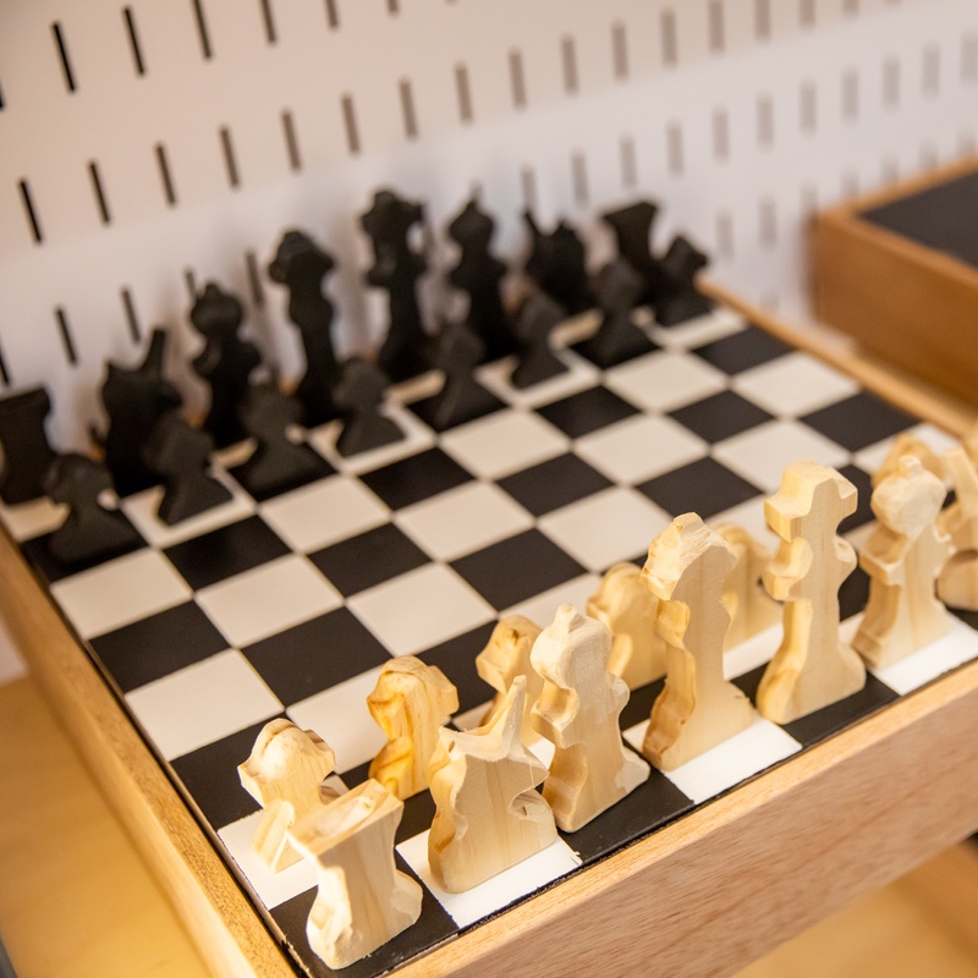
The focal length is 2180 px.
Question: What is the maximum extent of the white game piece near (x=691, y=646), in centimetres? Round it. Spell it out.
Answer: Seven centimetres.

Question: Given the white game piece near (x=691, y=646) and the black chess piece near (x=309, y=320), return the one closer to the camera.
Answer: The white game piece.

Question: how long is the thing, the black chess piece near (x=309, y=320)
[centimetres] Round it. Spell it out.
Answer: Seven centimetres.

